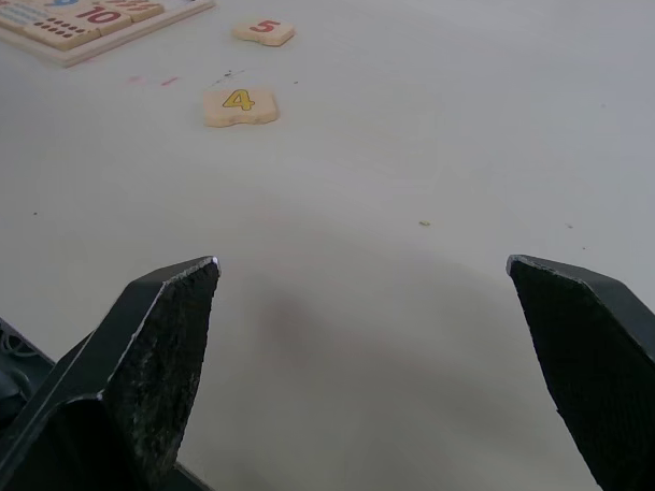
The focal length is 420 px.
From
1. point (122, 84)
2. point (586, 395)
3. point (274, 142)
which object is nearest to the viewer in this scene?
point (586, 395)

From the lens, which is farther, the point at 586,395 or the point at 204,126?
the point at 204,126

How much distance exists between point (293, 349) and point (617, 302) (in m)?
0.077

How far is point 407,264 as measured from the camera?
0.144 m

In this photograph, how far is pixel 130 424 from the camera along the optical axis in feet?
0.193

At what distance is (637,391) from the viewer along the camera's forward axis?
61 mm

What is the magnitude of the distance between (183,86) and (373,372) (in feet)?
0.616

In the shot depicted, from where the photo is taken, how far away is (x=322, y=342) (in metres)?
0.120

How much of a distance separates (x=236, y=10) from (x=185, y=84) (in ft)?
0.361

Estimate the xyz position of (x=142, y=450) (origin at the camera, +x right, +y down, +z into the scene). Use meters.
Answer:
(-0.027, 0.030, 0.061)

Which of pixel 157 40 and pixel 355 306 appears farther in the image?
pixel 157 40

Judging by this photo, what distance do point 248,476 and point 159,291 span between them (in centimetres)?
5.2

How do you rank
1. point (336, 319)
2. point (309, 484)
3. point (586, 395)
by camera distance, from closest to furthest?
point (586, 395) → point (309, 484) → point (336, 319)

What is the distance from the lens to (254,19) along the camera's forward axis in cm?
28.5

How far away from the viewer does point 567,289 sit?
7.8 cm

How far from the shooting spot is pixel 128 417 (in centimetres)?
5.8

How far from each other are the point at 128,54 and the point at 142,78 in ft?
0.113

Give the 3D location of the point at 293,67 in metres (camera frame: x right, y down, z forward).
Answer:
(-0.020, -0.106, 0.247)

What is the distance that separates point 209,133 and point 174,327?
0.470ft

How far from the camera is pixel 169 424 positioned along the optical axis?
0.070 meters

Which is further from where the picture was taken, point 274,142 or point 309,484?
point 274,142

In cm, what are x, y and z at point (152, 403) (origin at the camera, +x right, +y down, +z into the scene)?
(-2.7, 2.5, 6.5)

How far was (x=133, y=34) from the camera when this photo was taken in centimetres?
26.0
